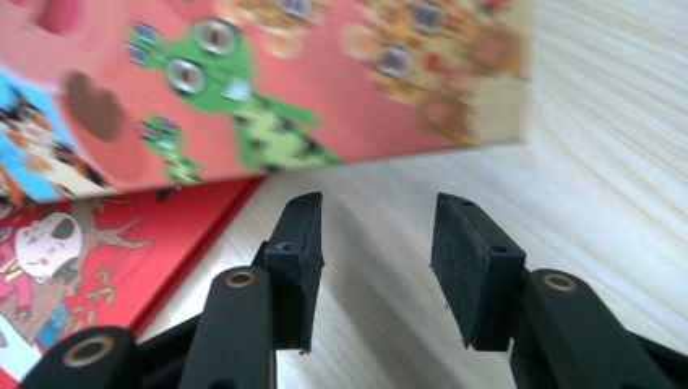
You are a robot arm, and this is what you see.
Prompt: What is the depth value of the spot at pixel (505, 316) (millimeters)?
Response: approx. 64 mm

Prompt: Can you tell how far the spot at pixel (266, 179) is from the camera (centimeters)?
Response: approx. 13.8 cm

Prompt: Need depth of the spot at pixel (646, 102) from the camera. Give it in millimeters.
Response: approx. 134 mm

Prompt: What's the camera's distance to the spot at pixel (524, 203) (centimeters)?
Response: approx. 12.5 cm

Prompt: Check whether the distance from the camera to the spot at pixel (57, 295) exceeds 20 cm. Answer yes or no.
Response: no

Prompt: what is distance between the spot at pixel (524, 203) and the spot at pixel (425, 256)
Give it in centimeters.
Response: approx. 4.1 cm

